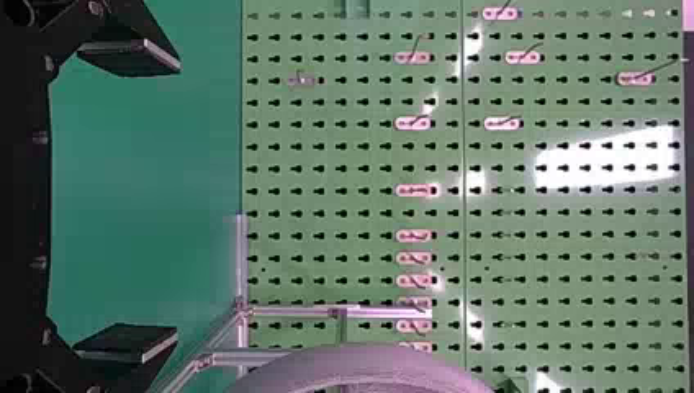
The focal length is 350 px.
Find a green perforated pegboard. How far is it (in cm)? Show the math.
Position in the image: (552, 213)
Opposite edges: (244, 196), (683, 196)
Size in pixels = 683 - 244 = 439 px
Real size: about 96.8 cm
Depth = focal length * real size / size in pixels = 350 * 96.8 / 439 = 77.2 cm
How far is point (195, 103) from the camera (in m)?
0.547
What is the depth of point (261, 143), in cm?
77.1
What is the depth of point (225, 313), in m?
0.669
